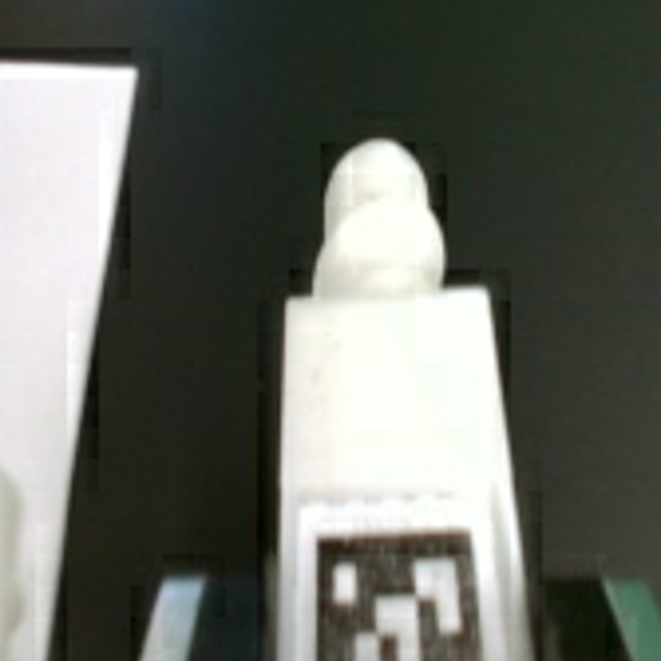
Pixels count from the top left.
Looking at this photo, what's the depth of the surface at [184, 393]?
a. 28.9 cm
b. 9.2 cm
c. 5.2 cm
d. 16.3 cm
d
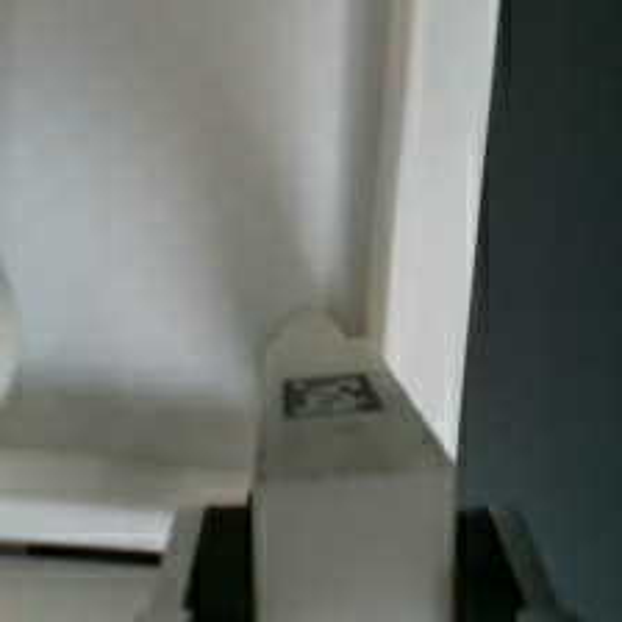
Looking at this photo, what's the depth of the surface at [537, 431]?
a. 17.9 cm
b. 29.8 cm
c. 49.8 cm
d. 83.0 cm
a
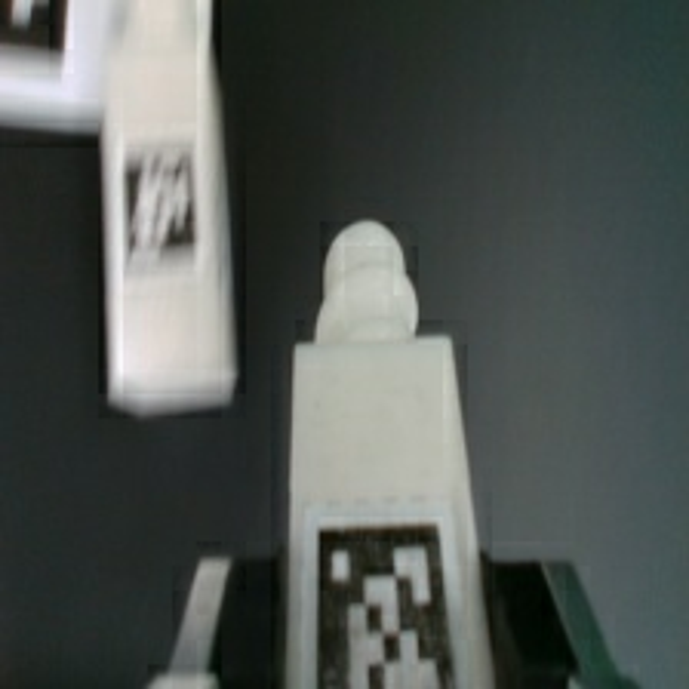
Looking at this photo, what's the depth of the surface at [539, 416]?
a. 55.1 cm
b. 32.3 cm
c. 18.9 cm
c
